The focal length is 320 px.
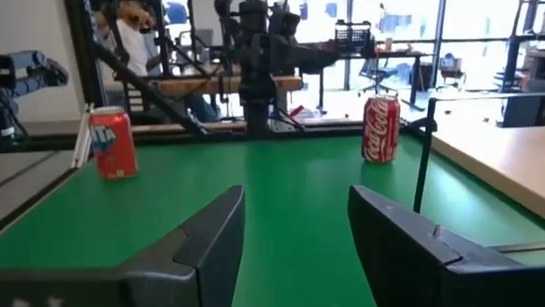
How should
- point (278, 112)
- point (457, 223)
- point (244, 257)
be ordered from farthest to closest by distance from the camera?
point (278, 112) > point (457, 223) > point (244, 257)

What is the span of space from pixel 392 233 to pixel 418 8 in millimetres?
4466

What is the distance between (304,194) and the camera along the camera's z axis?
51.4cm

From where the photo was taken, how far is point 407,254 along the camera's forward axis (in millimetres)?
69

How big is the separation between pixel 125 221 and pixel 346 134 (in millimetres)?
529

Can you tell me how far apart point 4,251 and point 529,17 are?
4.712 metres

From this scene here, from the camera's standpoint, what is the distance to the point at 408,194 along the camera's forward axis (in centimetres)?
50.6

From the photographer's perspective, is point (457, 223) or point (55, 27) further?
point (55, 27)

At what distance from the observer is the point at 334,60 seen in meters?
0.606

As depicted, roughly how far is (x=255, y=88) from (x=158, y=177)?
11.20 inches

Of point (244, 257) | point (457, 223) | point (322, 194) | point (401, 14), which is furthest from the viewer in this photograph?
point (401, 14)

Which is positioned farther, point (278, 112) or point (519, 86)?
point (519, 86)

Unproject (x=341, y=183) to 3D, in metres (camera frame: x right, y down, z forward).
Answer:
(0.119, 0.051, 0.549)

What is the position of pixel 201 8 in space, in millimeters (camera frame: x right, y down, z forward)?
(-664, -1349, 2962)

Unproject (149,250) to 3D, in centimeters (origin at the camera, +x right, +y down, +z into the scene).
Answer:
(-2.4, 1.9, 6.3)

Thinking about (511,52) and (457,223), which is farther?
(511,52)

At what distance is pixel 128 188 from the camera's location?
0.542 metres

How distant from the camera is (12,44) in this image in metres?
3.336

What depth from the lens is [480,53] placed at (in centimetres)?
378.0

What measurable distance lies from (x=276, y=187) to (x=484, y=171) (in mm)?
341

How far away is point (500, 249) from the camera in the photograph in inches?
14.83

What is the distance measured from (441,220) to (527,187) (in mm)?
257

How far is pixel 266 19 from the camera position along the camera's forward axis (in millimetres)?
622
